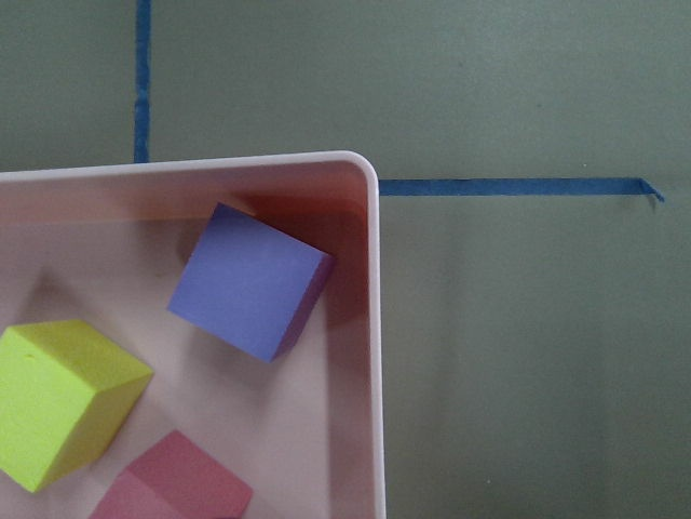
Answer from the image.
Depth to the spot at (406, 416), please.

30.1 cm.

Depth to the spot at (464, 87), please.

30.5 cm.

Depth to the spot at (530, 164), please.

29.9 cm.

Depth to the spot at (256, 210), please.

29.7 cm.

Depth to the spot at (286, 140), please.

31.4 cm.

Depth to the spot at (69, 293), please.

32.2 cm.

